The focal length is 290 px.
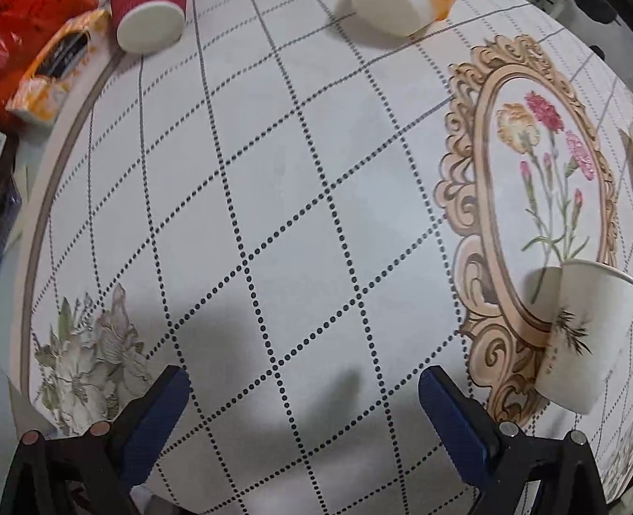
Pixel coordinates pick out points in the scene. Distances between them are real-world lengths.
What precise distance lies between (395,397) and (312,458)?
6.6 centimetres

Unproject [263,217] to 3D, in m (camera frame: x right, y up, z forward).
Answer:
(-0.031, 0.024, 0.166)

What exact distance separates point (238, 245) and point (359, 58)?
0.165m

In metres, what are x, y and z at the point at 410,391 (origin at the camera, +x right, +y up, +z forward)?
(0.058, -0.079, 0.153)

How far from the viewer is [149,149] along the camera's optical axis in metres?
0.173

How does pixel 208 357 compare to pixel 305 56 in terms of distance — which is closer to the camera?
pixel 208 357

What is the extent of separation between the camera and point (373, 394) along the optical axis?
15.3 centimetres

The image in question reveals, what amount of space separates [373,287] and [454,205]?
75 mm

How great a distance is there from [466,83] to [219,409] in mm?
297

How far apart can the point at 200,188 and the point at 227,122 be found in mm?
50

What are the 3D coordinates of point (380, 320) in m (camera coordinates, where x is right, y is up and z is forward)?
(0.037, -0.035, 0.158)

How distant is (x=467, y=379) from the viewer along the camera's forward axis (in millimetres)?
153

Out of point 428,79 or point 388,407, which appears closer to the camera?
point 388,407

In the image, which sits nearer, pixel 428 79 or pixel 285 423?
pixel 285 423

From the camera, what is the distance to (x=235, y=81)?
0.177m

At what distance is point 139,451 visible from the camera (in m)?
0.058

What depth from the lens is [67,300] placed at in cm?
16.2

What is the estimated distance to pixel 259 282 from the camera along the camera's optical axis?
0.162 m

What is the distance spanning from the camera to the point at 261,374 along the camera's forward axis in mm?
156

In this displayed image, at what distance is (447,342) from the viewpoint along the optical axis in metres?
0.156

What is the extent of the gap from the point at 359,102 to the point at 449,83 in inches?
3.14
